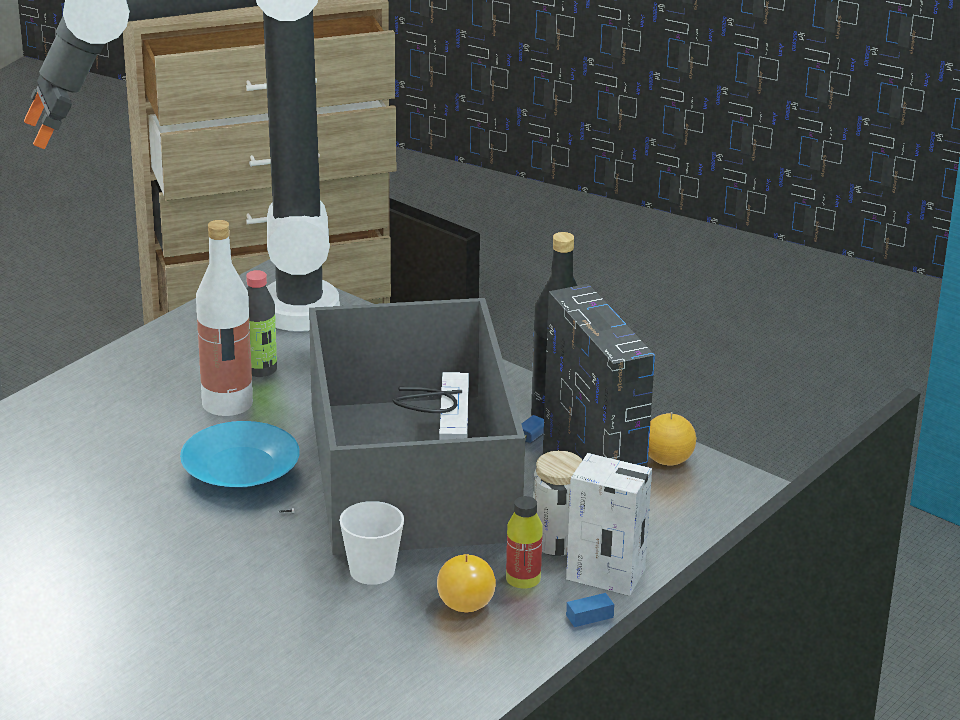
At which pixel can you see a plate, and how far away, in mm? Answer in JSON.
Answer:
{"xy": [239, 454], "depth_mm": 3187}

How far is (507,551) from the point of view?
2.92 metres

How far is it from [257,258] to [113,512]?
1818 millimetres

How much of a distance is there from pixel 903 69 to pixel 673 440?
7.849ft

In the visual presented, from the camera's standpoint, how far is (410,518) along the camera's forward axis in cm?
297.5

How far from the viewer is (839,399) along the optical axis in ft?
16.38

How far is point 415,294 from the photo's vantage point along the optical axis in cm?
520.4

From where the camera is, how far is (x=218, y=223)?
10.372 ft

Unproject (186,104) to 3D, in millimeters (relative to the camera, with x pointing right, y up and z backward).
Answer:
(-605, 527, -4547)

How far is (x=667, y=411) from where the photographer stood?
493.7cm

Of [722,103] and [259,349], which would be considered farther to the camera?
[722,103]

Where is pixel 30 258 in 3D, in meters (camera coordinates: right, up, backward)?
(-1.121, 0.253, -5.497)

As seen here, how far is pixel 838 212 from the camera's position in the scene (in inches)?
217.80

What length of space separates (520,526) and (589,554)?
0.10m

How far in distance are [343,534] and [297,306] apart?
67.6cm

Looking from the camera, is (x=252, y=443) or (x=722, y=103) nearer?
(x=252, y=443)

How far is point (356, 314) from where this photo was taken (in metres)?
3.23

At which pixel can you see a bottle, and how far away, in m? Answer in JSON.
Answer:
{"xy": [261, 325], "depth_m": 3.331}

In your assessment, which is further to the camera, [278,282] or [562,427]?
[278,282]
